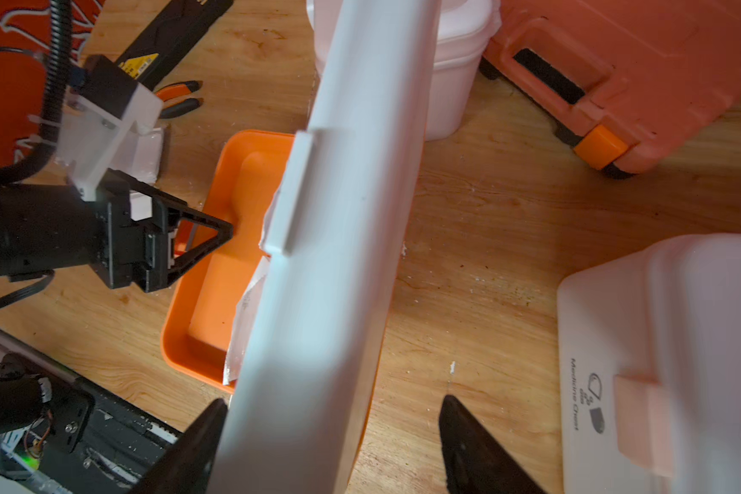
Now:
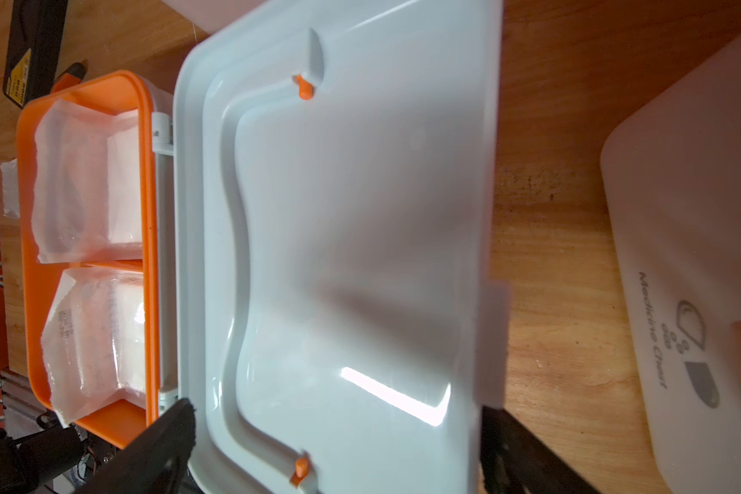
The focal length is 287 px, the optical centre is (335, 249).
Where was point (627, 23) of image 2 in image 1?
[579, 225]
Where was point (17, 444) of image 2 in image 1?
out of view
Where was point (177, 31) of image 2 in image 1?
[295, 101]
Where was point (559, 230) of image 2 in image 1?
[528, 325]
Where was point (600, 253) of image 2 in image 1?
[550, 346]
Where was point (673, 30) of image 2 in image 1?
[599, 237]
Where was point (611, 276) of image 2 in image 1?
[553, 362]
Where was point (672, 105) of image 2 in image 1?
[598, 274]
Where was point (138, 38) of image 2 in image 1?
[258, 89]
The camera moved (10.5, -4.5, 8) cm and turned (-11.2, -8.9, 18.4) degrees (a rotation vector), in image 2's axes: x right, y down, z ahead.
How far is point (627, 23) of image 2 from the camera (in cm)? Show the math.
Same point in image 1: (579, 225)
Lens distortion: small, but non-square pixels can throw off triangulation
Estimated depth ≈ 17.0 cm
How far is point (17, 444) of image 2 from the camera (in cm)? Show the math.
Same point in image 1: out of view, so can't triangulate
Estimated depth ≈ 39.0 cm
